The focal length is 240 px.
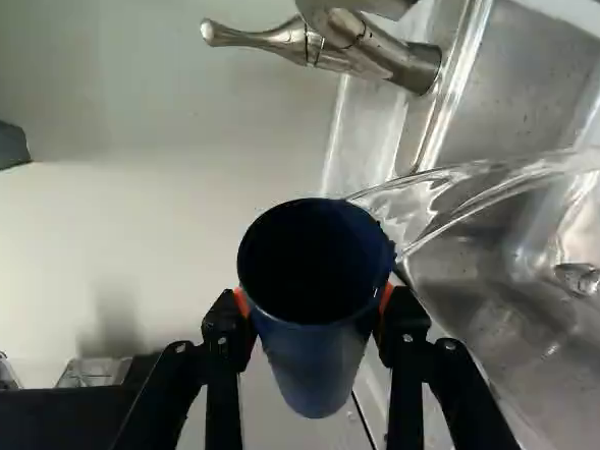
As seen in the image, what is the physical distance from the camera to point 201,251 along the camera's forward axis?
46.5cm

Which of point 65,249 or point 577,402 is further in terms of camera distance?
point 65,249

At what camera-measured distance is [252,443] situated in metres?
0.315

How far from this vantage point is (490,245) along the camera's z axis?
34.7 centimetres

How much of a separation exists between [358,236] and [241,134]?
0.314 metres

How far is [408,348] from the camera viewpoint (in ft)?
0.366

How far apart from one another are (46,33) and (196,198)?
0.264 m

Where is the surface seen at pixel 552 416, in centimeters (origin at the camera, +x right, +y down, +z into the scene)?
(20.1, 15.3, 17.0)

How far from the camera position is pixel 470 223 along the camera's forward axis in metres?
0.336

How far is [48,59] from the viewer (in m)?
0.319

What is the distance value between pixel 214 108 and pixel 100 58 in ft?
0.478

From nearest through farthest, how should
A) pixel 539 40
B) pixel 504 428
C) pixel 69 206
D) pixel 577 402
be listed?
1. pixel 504 428
2. pixel 577 402
3. pixel 539 40
4. pixel 69 206

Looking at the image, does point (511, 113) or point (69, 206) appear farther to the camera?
point (69, 206)

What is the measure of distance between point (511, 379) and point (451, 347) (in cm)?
16.6

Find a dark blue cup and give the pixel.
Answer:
(318,356)

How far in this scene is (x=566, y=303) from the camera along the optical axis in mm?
287

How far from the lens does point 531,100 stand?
0.281m

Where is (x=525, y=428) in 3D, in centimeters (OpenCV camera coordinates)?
(17.7, 16.0, 17.0)
